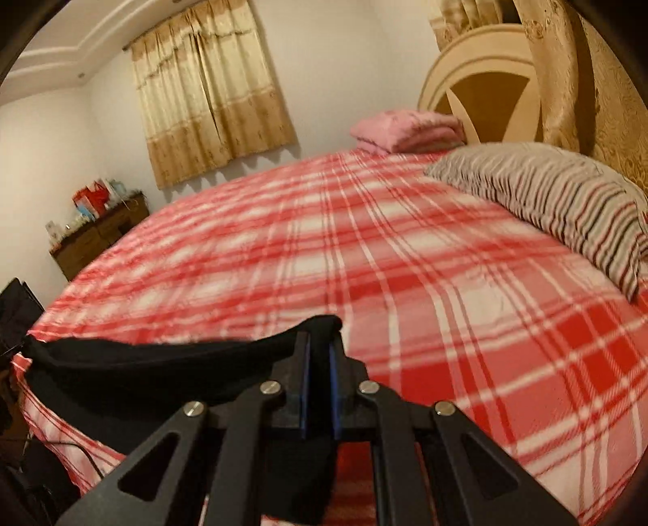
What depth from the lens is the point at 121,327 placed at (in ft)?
1.239

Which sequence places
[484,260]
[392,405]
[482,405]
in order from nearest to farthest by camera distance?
[392,405]
[482,405]
[484,260]

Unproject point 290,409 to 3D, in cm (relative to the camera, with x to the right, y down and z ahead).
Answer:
(-0.8, 4.1, 6.9)

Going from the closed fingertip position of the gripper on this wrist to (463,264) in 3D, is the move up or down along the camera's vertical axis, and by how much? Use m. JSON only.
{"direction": "up", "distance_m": 0.051}

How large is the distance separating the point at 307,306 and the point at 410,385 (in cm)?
15.8

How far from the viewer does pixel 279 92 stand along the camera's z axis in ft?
5.815

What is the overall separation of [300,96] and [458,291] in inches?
90.38

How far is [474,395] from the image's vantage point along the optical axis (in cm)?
12.7

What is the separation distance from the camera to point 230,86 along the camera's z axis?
167.6 centimetres

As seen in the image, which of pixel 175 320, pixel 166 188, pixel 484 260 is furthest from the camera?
pixel 166 188

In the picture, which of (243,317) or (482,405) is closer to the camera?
(482,405)

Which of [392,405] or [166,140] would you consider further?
[166,140]

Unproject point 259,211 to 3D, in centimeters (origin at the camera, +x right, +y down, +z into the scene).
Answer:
(-16.5, -19.0, 69.6)

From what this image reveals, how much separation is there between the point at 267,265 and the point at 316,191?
39.3 centimetres

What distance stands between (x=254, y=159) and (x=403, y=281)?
2.315m

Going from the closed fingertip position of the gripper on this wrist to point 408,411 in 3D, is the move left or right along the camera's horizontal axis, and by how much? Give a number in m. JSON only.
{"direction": "right", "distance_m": 0.027}

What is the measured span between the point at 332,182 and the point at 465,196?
1.436ft

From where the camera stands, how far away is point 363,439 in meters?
0.063

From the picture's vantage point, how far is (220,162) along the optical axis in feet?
6.763

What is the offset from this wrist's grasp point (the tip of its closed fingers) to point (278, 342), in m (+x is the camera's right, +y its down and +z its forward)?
(-0.024, 0.002, 0.013)

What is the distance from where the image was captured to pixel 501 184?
365mm

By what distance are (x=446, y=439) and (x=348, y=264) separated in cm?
31.0

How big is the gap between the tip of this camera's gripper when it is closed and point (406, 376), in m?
0.078

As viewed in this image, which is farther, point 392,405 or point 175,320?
point 175,320

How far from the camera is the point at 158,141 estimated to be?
1.922 metres

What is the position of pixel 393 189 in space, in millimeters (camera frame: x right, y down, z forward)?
(196, -221, 578)

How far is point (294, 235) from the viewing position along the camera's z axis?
0.496 meters
